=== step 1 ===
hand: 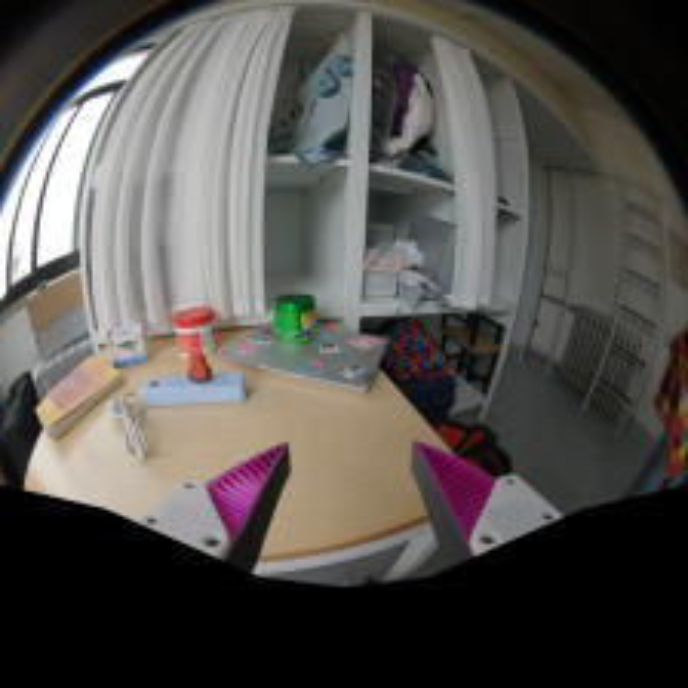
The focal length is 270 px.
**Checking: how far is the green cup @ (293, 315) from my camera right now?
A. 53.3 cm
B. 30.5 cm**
A.

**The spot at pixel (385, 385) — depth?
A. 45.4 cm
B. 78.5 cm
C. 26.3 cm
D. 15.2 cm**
A.

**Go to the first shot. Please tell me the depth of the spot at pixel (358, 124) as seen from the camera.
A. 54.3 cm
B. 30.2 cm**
A.

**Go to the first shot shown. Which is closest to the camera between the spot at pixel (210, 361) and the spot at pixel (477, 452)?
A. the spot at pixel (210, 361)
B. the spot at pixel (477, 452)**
A.

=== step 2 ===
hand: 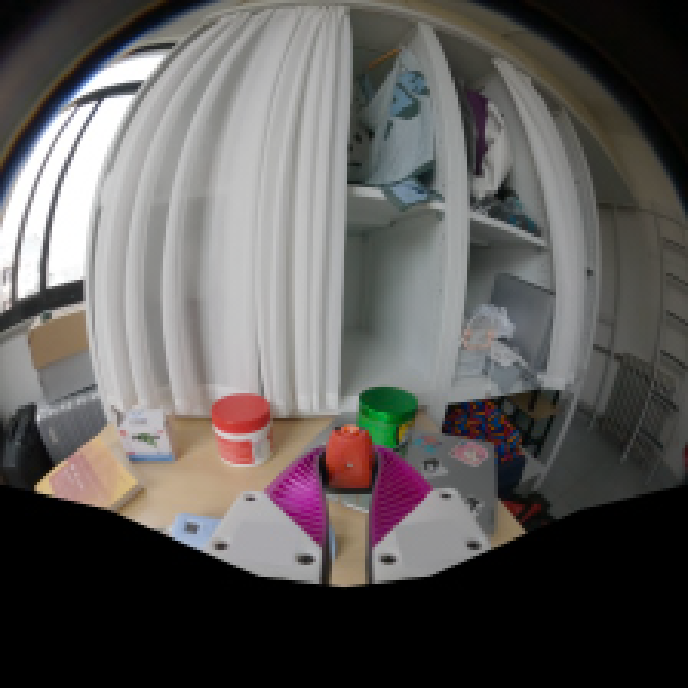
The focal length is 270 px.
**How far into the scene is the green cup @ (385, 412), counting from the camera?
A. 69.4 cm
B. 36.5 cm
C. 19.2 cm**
B.

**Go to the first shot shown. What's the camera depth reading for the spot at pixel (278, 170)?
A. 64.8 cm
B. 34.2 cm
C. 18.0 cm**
A.

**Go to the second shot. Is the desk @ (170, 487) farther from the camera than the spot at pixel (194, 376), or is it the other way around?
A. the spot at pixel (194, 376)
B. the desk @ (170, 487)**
A.

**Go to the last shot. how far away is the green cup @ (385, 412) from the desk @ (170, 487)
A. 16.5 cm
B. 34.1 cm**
B.

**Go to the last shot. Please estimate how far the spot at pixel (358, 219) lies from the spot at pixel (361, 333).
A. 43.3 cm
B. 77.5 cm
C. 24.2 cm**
A.

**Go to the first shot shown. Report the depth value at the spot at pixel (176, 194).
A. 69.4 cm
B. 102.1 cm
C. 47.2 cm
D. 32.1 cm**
C.

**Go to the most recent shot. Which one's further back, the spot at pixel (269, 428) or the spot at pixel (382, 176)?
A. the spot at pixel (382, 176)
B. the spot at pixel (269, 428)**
A.

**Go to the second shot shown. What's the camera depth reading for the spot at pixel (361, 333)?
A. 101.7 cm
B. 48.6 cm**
A.

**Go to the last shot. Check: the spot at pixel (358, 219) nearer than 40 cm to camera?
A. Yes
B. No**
B.

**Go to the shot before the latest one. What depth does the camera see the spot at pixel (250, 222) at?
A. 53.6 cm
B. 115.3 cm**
A.

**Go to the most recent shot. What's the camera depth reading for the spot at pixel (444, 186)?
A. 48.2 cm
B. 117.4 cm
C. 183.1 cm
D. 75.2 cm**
A.

